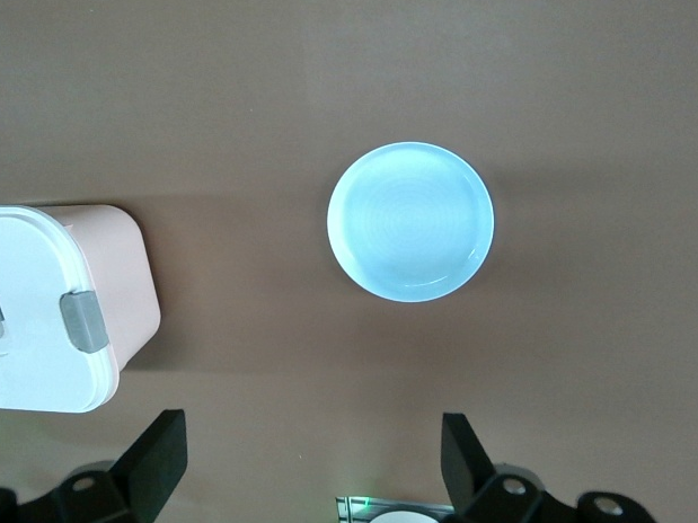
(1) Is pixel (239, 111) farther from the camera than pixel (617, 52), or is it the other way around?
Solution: pixel (239, 111)
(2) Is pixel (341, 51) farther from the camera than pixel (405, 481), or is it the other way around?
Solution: pixel (405, 481)
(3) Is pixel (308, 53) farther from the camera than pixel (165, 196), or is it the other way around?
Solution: pixel (165, 196)
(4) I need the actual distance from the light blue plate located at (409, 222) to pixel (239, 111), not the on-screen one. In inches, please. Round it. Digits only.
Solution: 9
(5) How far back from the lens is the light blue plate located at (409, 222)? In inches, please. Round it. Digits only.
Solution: 20
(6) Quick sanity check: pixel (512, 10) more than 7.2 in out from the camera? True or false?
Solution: true
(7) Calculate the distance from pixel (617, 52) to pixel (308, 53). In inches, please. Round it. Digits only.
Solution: 12
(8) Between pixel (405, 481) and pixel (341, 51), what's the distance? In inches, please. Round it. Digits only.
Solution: 23
